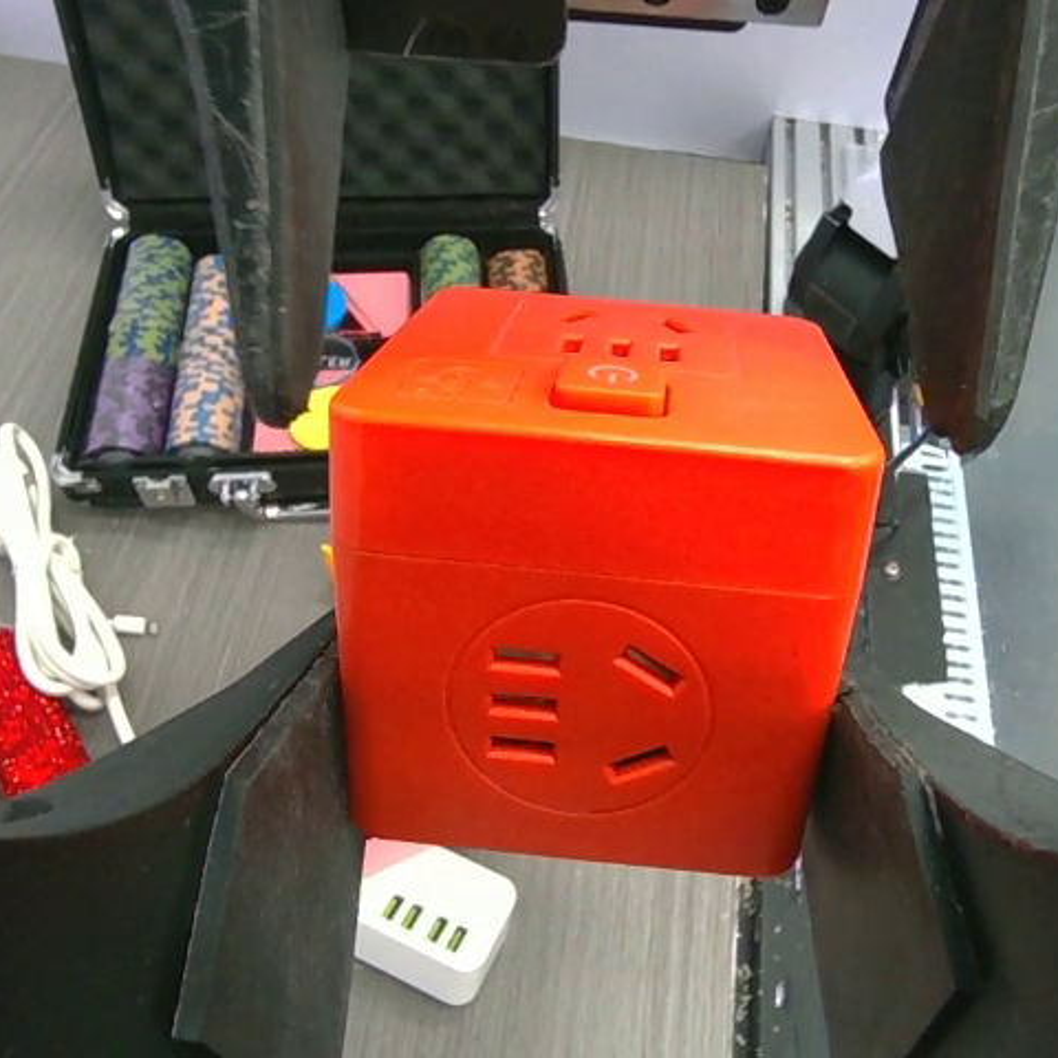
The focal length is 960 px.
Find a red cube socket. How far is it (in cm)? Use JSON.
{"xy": [609, 457], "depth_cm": 9.8}
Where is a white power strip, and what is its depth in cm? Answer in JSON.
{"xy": [435, 898], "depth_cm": 4.6}
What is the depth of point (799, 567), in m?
0.103
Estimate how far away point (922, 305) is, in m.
0.136
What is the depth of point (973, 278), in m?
0.122
